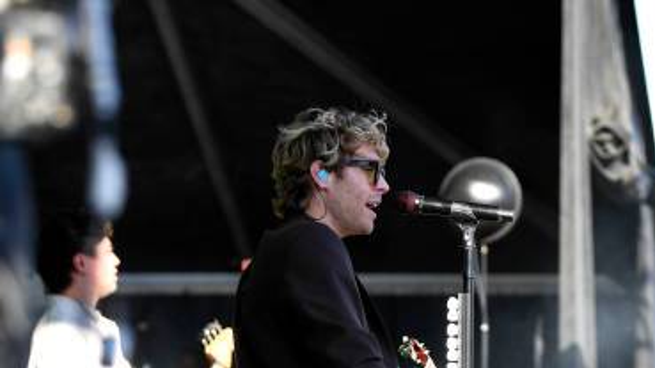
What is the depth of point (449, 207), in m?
6.018
